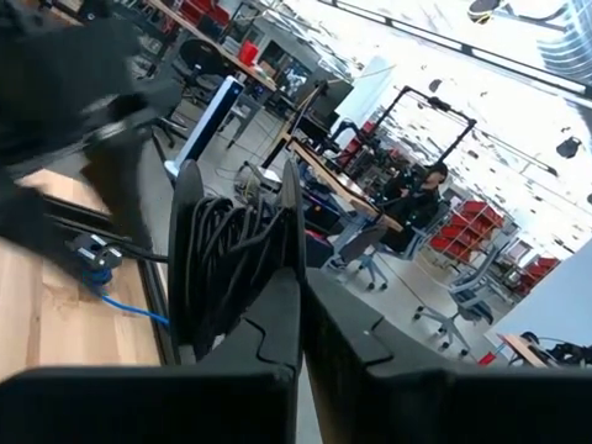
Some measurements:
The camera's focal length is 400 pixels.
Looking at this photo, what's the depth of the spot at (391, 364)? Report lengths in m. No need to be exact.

0.06 meters

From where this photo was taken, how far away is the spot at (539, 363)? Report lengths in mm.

2361 millimeters

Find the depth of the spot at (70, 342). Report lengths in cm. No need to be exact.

41 centimeters

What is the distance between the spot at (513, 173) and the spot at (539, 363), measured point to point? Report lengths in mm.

2802 millimeters

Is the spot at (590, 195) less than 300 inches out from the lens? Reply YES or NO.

YES

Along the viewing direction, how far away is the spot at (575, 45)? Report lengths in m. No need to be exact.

3.26 meters

